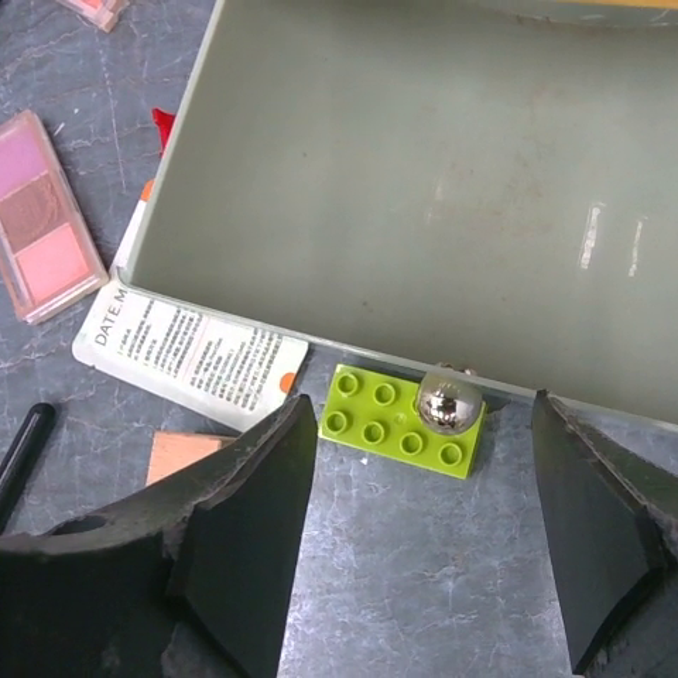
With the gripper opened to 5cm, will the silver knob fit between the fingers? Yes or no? yes
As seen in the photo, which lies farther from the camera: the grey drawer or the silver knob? the grey drawer
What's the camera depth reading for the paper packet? 27.9cm
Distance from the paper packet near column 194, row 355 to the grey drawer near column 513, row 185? 16.1cm
